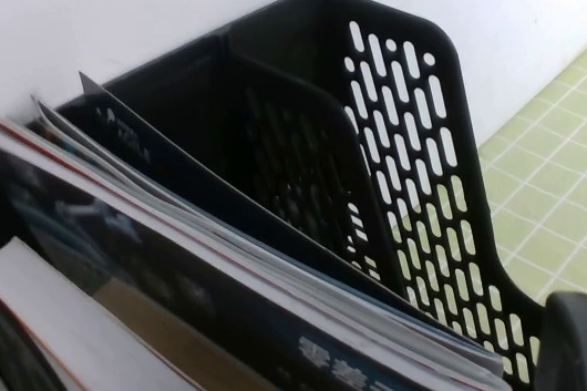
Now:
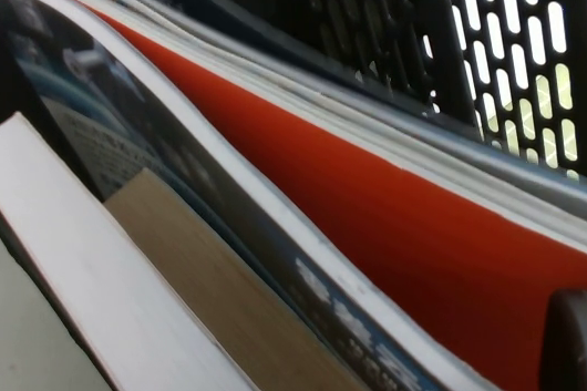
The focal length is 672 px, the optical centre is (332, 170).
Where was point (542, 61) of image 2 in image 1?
[440, 173]
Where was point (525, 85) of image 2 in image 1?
[429, 192]
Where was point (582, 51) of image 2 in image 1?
[469, 166]
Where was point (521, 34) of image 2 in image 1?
[421, 151]
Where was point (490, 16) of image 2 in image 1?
[396, 136]
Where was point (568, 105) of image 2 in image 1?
[464, 208]
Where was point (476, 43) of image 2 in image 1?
[388, 158]
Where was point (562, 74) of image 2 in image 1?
[456, 183]
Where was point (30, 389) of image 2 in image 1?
out of view
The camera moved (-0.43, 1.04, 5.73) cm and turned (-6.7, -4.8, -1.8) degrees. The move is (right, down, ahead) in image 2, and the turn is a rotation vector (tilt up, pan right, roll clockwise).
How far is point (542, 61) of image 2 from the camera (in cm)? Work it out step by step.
Same point in image 1: (440, 173)
Lens distortion: small
Without the rotation = (440, 173) rotated by (6.7, 4.8, 1.8) degrees = (501, 98)
Shift in x = 501 − 542 = -41 px
Pixels from centre = 501 − 332 = 169 px
Depth = (focal length × move right − pixels from centre × move ahead) ÷ shift = (672 × (-0.43) − 169 × 5.73) ÷ (-41) = (-288.96 − 968.37) ÷ (-41) = -1257.33 ÷ (-41) = 30.7 cm
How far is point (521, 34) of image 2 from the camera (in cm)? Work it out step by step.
Same point in image 1: (421, 151)
Lens distortion: small
Without the rotation = (421, 151) rotated by (6.7, 4.8, 1.8) degrees = (482, 75)
Shift in y = 75 − 34 = 41 px
Pixels from centre = 75 − 170 = -95 px
Depth = (focal length × move down − pixels from centre × move ahead) ÷ shift = (672 × 1.04 − (-95) × 5.73) ÷ 41 = (698.88 − (-544.35)) ÷ 41 = 1243.23 ÷ 41 = 30.3 cm
